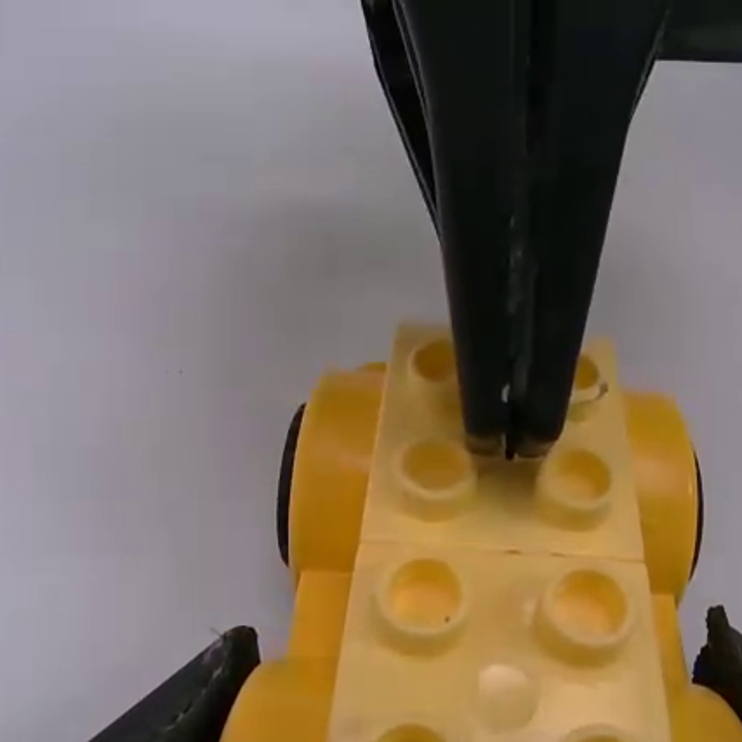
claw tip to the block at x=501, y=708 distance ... 3.4 cm
